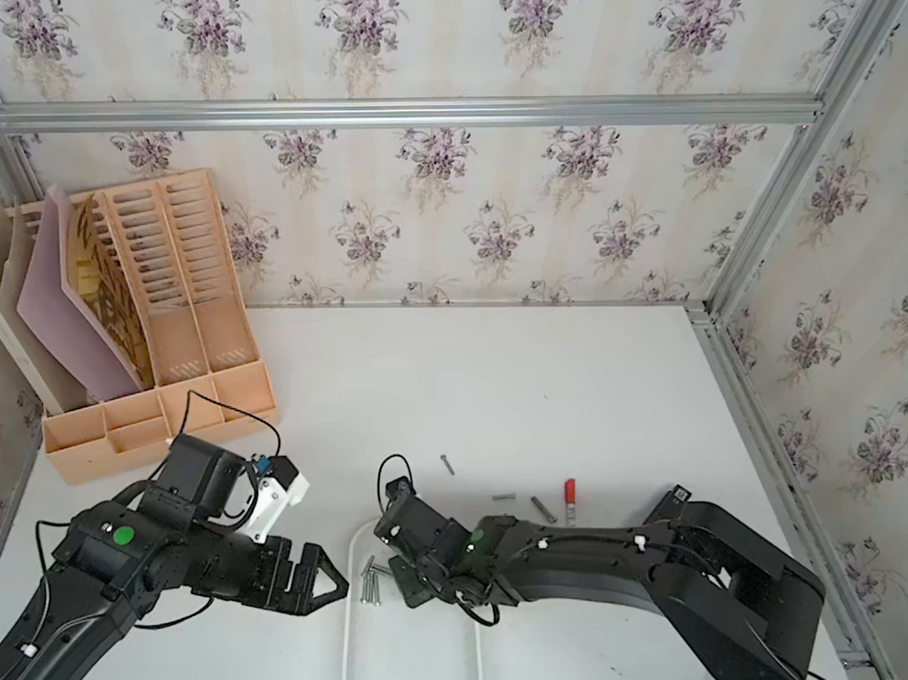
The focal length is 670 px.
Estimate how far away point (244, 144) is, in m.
1.039
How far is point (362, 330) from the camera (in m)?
1.237
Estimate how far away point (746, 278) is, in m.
1.197
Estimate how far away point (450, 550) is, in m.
0.703
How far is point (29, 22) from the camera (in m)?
0.888
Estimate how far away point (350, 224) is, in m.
1.156
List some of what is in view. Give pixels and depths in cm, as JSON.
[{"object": "purple folder", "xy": [50, 312], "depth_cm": 85.7}, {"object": "peach plastic desk organizer", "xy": [172, 242], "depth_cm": 109.3}, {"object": "patterned brown book", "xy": [93, 251], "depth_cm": 102.4}, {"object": "beige folder", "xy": [3, 272], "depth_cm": 84.4}]
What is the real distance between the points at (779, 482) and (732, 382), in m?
0.202
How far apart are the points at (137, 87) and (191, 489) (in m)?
0.676
